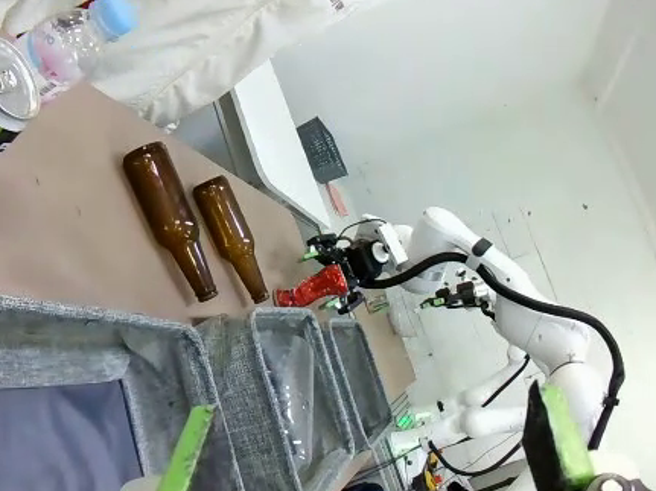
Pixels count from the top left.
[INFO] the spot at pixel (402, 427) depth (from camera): 7.3 feet.
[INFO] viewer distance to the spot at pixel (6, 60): 0.8 feet.
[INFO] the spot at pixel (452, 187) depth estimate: 12.0 feet.
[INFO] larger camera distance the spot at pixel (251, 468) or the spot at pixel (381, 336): The spot at pixel (381, 336).
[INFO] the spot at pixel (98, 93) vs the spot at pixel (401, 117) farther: The spot at pixel (401, 117).
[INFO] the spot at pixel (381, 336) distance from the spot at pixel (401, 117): 4.8 feet.
